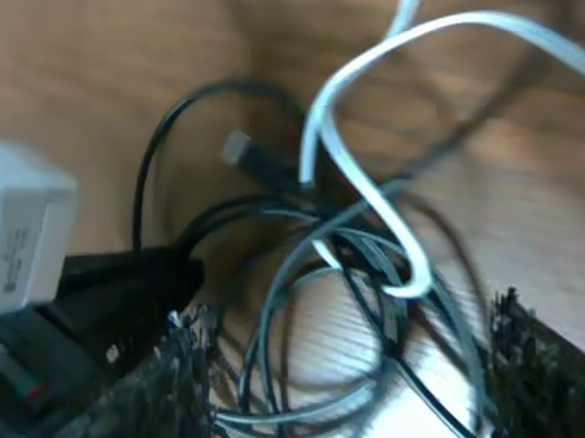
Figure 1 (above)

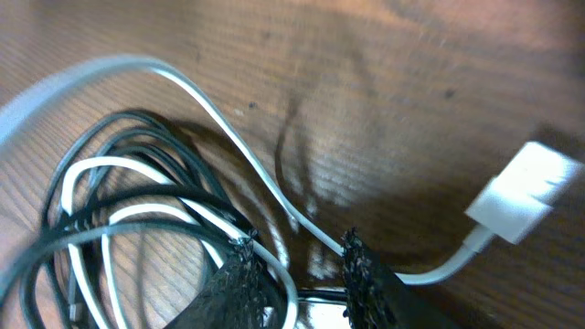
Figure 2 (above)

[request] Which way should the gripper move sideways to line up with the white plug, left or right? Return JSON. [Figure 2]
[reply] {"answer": "right"}
